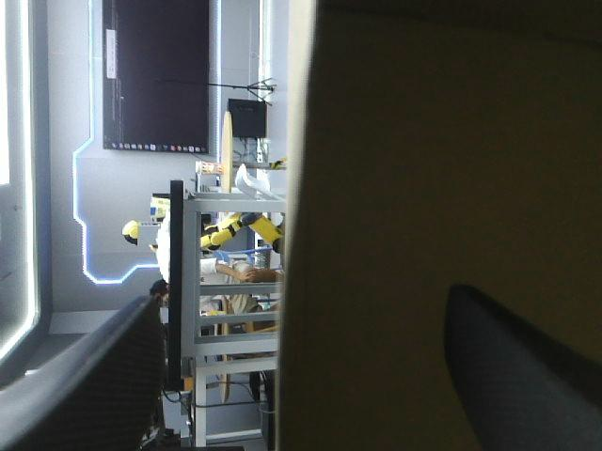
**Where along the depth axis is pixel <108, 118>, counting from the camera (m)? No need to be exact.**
4.46 m

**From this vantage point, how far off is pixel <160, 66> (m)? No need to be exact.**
4.47 m

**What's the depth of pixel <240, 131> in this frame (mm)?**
4391 mm

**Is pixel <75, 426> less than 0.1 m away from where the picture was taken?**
yes

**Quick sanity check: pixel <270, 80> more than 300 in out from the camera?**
no

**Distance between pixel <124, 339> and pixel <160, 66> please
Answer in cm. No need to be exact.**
475 cm

